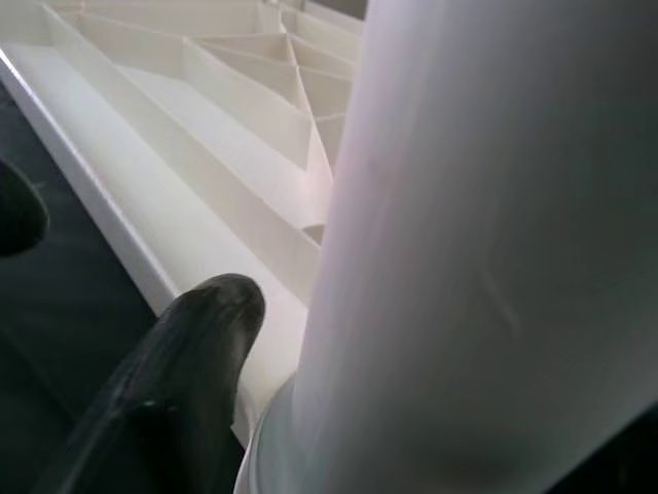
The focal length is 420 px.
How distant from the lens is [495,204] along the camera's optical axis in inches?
1.99

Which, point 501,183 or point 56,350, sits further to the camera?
point 56,350

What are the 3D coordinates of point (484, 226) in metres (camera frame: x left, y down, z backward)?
(-0.019, -0.002, -0.052)

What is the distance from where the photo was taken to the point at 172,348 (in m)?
0.065

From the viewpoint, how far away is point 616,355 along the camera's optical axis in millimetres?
57

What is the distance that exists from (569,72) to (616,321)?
32mm

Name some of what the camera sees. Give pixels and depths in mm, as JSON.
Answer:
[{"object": "leg", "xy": [492, 258], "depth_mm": 52}]

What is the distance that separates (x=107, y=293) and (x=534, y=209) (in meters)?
0.169

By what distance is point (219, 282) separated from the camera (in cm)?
8.9

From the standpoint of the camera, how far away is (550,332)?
0.054 m

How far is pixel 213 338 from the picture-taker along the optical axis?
71 mm

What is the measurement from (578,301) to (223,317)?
56 millimetres

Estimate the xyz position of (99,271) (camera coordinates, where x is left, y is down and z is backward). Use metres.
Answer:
(0.098, 0.012, -0.177)

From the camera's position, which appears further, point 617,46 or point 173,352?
point 173,352

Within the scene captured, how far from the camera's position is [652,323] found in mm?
55

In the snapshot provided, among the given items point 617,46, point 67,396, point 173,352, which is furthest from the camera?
point 67,396

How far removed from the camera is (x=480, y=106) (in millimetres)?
50
